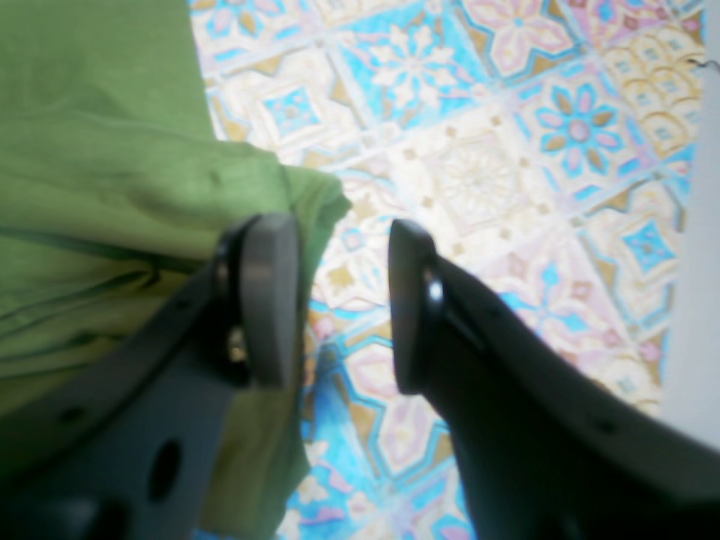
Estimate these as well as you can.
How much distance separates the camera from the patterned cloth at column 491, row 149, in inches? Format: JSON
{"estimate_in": 10.7}
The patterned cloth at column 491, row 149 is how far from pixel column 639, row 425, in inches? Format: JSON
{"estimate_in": 9.5}
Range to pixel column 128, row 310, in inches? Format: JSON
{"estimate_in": 7.2}
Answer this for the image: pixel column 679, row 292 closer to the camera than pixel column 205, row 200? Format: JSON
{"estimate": false}
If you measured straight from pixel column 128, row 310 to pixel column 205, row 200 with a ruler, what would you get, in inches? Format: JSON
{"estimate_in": 2.4}
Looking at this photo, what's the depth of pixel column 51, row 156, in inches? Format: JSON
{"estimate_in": 7.6}
